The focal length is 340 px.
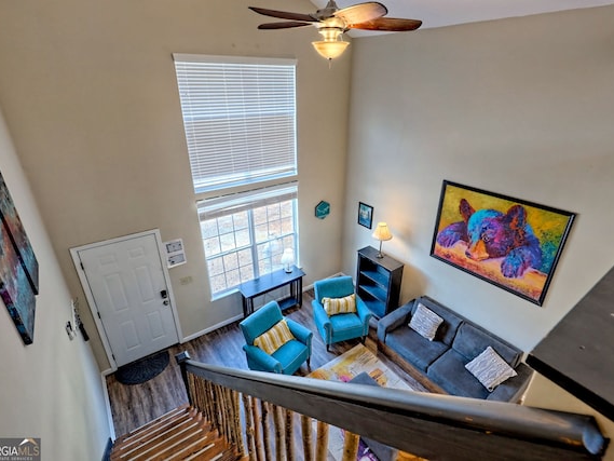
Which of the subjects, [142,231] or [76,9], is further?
[142,231]

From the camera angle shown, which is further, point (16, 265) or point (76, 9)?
point (76, 9)

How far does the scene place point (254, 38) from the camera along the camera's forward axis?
4449 millimetres

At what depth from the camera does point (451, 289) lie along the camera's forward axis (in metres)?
4.87

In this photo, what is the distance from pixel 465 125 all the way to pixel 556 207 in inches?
55.3

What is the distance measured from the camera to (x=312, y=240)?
626 cm

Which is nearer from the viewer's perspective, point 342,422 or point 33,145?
point 342,422

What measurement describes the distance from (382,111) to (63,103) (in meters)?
4.02

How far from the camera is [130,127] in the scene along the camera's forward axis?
4.02m

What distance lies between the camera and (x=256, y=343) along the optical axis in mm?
4685

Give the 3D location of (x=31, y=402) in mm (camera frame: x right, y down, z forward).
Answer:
(-1446, 903, 1838)

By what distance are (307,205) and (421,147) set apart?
211cm

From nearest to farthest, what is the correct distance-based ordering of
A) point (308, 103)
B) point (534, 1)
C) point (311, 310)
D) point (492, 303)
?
1. point (534, 1)
2. point (492, 303)
3. point (308, 103)
4. point (311, 310)

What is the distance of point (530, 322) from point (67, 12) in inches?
239

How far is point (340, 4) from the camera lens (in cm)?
432

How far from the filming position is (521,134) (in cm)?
366

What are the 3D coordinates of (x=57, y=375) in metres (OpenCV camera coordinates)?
(-1.79, 1.04, 2.50)

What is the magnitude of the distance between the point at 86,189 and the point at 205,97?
1792 millimetres

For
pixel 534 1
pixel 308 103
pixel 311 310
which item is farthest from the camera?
pixel 311 310

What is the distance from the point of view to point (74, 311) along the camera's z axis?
13.8 feet

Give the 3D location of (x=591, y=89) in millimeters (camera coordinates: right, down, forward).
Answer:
(2660, -1320, 3089)

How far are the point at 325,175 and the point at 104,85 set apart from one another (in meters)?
3.37

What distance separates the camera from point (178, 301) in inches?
205
